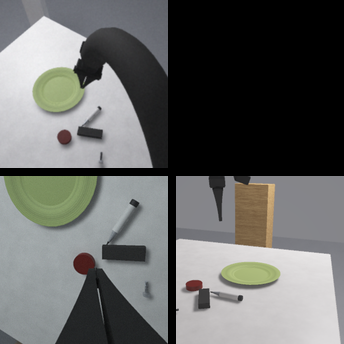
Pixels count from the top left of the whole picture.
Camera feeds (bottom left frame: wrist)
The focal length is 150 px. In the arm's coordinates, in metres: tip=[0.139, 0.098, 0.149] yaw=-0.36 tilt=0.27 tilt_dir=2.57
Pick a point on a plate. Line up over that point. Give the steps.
Plate: at (50, 186)
Where the gripper would land: (113, 228)
Offset right in the image ≈ -0.161 m
Offset up in the image ≈ 0.099 m
Image right, in the arm's axes = (cos(yaw), sin(yaw)) = (cos(-0.36), sin(-0.36)) = (0.936, -0.352)
Image up, in the arm's axes = (-sin(yaw), cos(yaw)) = (0.352, 0.936)
Move = offset right × image right + offset up × image up = -0.161 × (0.936, -0.352) + 0.099 × (0.352, 0.936) = (-0.116, 0.149) m
Goal = tip + move = (0.139, 0.098) + (-0.116, 0.149) = (0.023, 0.247) m
Length of the move = √((-0.116)² + 0.149²) = 0.189 m
Lined up before the move (within 0.02 m)? 0.189 ≥ 0.02, so no
